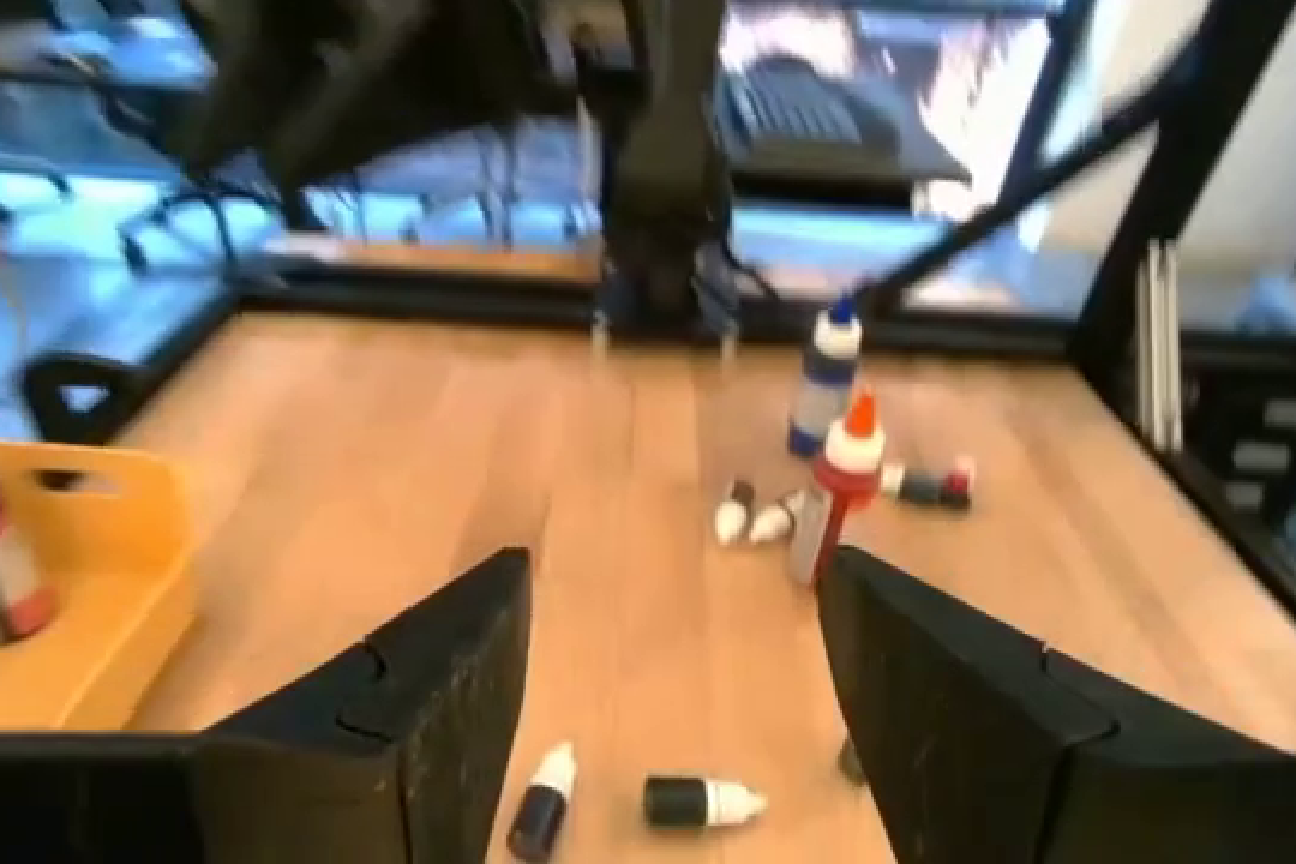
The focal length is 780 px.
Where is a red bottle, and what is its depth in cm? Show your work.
Pixel: (846, 471)
Edges: (811, 480), (873, 499)
Size in pixels = √((873 - 811)² + (499 - 480)²) = 65 px
Real size ≈ 3.2 cm
Distance = focal length × real size / size in pixels = 780 × 3.2 / 65 = 38.4 cm
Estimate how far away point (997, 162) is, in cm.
305.5
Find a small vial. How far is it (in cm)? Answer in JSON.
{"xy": [546, 800], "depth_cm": 30.2}
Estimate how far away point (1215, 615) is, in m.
0.43
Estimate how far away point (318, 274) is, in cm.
68.3
